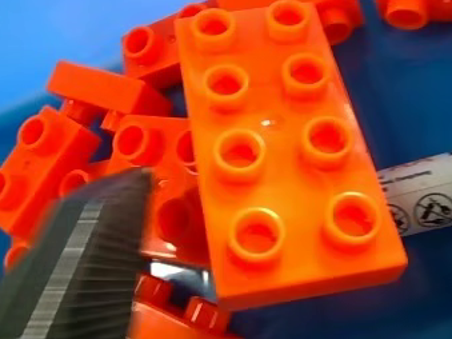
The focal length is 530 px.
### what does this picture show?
it's a close-up of orange-red toy bricks heaped on a blue surface, with a white printed cylinder beside them and part of a dark gripper in front.

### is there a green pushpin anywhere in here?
no, there's no green pushpin in view.

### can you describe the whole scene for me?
a bunch of orange-red toy building bricks are piled in what looks like a blue container, with a big eight-stud one on top. a white cylinder with small printed symbols pokes out on the right. a blurry dark gripper finger comes in from the lower left.

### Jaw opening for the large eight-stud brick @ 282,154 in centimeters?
2.9

